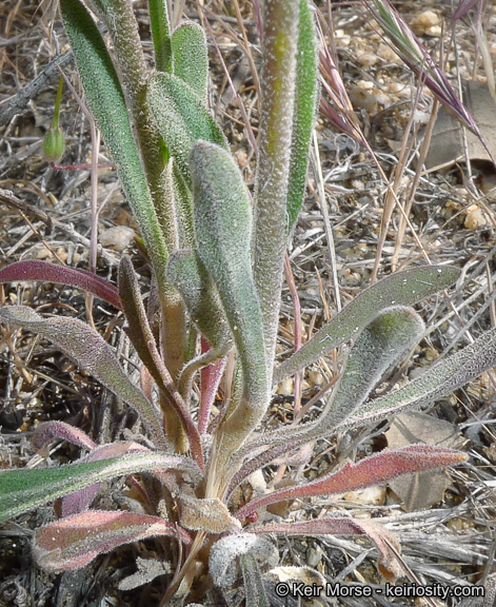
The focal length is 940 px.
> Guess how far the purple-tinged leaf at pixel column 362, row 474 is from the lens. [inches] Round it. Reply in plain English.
It's 7 in away.
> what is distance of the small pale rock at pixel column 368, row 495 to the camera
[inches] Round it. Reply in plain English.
Somewhere near 8 in.
